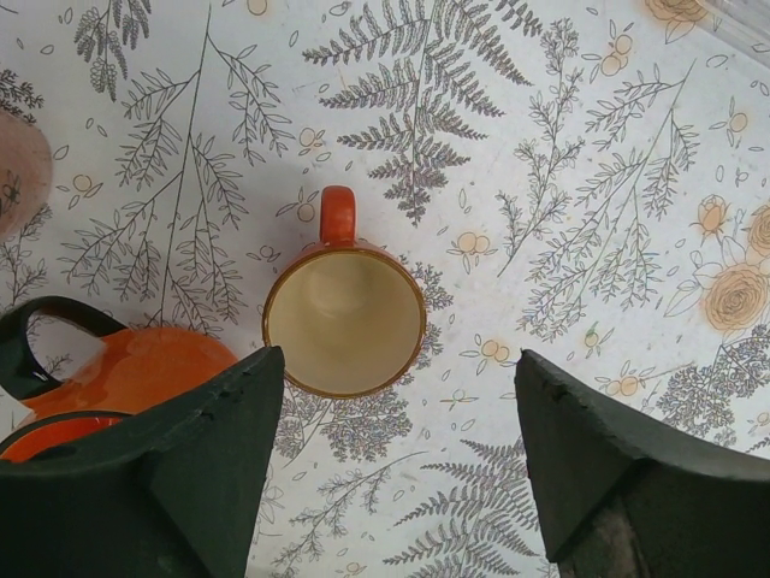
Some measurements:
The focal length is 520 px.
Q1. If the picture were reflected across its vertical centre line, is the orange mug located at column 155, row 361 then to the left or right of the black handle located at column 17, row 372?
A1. Left

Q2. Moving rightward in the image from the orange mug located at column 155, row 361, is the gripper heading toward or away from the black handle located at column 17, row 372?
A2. Away from

